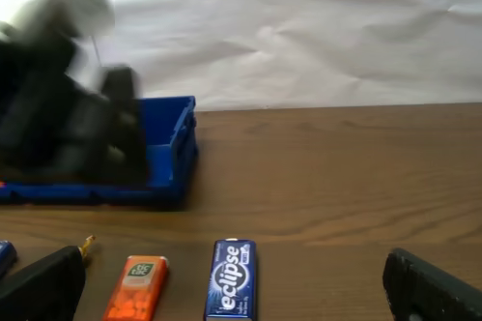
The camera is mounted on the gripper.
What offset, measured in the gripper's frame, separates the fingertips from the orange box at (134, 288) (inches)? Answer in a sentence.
Relative to the jaws and in their own frame, the orange box is 3.5 inches to the left, 6.0 inches down and 4.1 inches forward.
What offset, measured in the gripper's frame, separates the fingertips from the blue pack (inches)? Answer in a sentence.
Relative to the jaws and in their own frame, the blue pack is 0.3 inches to the left, 5.6 inches down and 4.2 inches forward.
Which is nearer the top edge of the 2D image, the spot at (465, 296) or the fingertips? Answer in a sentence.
The fingertips are nearer the top of the 2D image than the spot at (465, 296).
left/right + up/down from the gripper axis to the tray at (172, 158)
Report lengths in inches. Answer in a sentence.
Move the gripper 3.0 inches to the left and 3.9 inches down.
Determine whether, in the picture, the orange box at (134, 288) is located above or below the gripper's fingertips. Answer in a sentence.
In the picture, the orange box at (134, 288) is below the gripper's fingertips.
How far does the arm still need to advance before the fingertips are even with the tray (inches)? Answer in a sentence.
The tray lies ahead of the gripper tips, along the gripper axis, by 9.1 inches.
